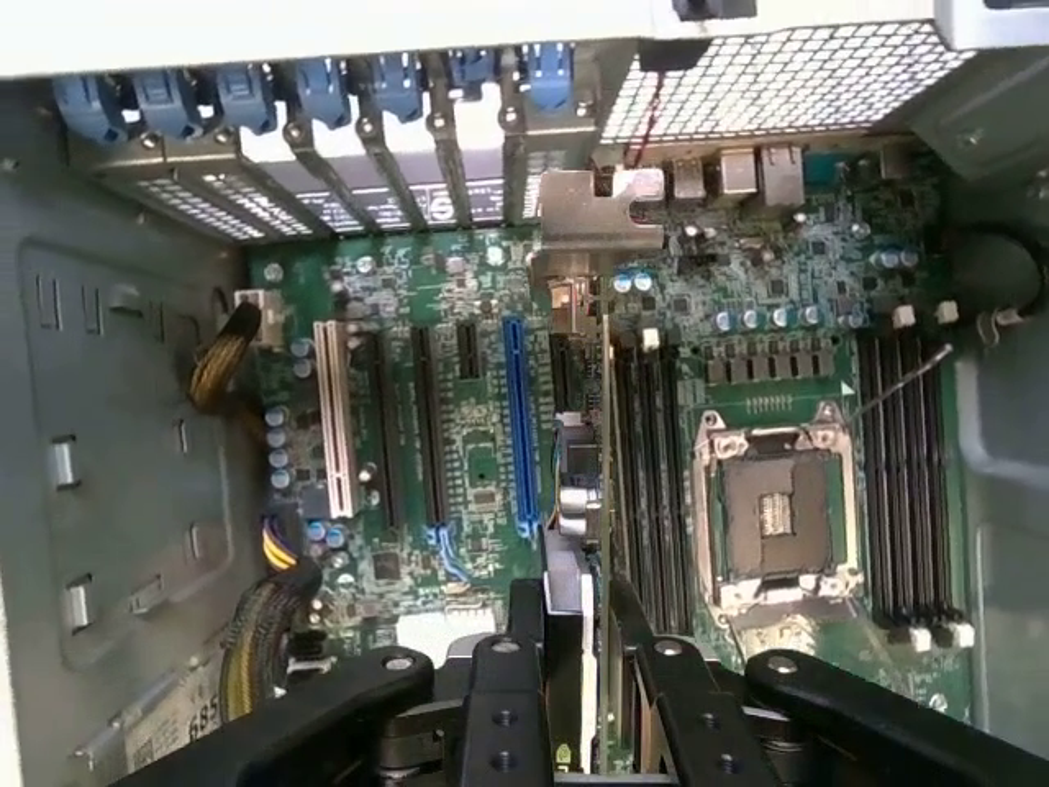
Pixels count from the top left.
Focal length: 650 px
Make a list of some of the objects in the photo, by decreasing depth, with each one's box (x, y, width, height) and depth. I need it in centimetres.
black memory slot: [857, 336, 40, 290], 30.0 cm
black memory slot: [900, 334, 36, 286], 29.9 cm
black memory slot: [923, 367, 34, 251], 29.8 cm
black memory slot: [613, 348, 43, 267], 29.5 cm
black memory slot: [661, 346, 31, 289], 29.5 cm
green motherboard: [251, 154, 719, 564], 29.4 cm
black memory slot: [634, 354, 41, 277], 29.2 cm
blue expansion slot: [503, 316, 36, 222], 28.9 cm
black memory slot: [549, 333, 25, 79], 28.7 cm
black memory slot: [456, 321, 26, 59], 28.6 cm
black memory slot: [367, 334, 38, 197], 28.6 cm
black memory slot: [411, 326, 38, 199], 28.5 cm
black cable bundle: [220, 559, 101, 162], 22.0 cm
blue plastic clip: [449, 49, 46, 51], 17.3 cm
blue plastic clip: [372, 52, 51, 71], 16.9 cm
blue plastic clip: [524, 43, 50, 70], 16.8 cm
blue plastic clip: [295, 57, 57, 73], 16.7 cm
blue plastic clip: [215, 64, 62, 70], 16.7 cm
blue plastic clip: [131, 69, 72, 70], 16.6 cm
blue plastic clip: [52, 75, 77, 69], 16.3 cm

